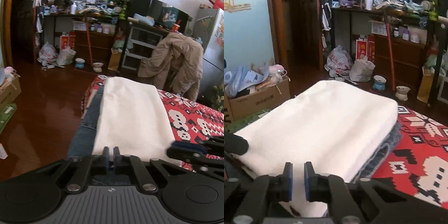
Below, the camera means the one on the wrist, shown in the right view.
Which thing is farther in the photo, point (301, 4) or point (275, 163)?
point (301, 4)

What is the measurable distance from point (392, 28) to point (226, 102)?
1472 millimetres

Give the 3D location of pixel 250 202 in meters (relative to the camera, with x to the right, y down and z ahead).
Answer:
(-0.031, 0.035, 0.059)

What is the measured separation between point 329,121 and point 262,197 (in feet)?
0.512

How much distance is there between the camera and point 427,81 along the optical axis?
4.610 feet

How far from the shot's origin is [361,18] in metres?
1.856

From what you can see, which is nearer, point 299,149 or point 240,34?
point 299,149

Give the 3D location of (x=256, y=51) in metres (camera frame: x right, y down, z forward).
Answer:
(-0.643, -0.524, 1.387)

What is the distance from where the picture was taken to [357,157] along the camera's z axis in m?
0.174

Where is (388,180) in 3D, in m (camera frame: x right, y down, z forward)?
(0.075, 0.091, 0.232)

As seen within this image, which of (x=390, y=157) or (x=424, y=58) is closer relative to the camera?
(x=390, y=157)

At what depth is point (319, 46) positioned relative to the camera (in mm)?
1854

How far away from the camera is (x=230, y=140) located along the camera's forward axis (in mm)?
148

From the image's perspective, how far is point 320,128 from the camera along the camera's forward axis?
20.6 centimetres

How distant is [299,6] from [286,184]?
84.67 inches

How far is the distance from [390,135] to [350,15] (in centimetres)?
206.0

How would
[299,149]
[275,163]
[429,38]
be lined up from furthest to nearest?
[429,38] → [299,149] → [275,163]

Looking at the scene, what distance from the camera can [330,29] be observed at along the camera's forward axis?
1.809 meters

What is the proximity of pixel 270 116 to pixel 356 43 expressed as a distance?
1.919m

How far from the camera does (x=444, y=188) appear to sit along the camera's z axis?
0.718ft

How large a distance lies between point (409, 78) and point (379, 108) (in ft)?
4.753

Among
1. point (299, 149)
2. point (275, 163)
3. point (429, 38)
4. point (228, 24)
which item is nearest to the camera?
point (275, 163)

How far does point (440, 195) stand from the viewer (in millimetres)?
209
